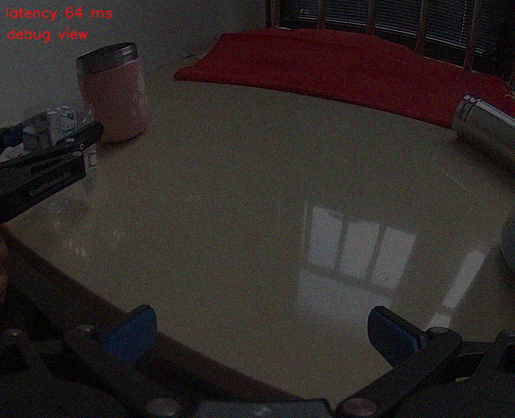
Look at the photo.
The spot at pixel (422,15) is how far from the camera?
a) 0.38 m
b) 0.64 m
b)
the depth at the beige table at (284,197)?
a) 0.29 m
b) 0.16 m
a)
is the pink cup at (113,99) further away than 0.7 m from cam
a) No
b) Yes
a)
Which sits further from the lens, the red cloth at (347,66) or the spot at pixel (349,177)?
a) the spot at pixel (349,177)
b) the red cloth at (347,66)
b)
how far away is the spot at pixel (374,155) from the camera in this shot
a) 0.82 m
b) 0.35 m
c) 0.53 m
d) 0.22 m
b)
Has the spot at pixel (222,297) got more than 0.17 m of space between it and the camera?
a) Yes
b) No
a)
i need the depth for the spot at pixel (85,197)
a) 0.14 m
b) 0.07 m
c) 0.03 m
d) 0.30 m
d)
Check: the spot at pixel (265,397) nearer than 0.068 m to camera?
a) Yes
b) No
b)
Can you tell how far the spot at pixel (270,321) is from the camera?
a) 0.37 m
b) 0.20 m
b)
